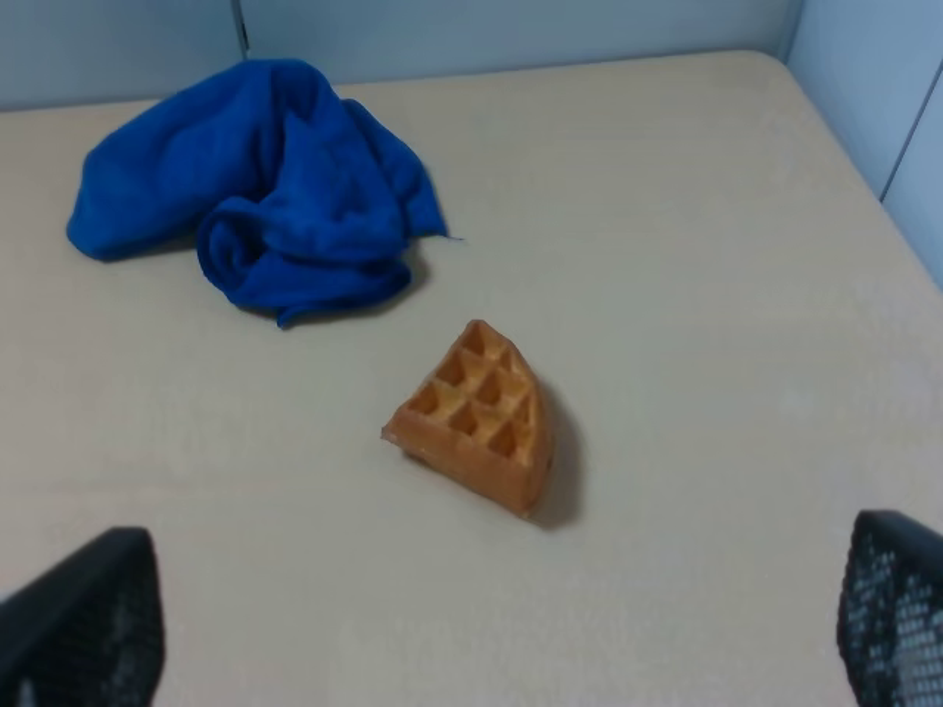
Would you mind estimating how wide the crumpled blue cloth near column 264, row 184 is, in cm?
18.3 cm
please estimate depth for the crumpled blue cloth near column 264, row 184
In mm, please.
528 mm
